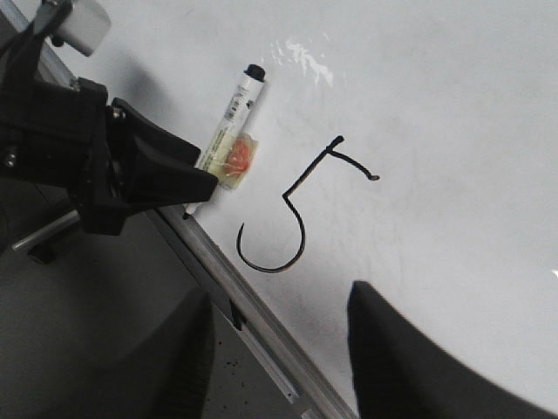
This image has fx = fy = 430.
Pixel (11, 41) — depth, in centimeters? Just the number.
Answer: 23.9
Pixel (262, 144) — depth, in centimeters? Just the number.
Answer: 31.9
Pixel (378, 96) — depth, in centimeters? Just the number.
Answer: 27.1
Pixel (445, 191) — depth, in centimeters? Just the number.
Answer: 25.4
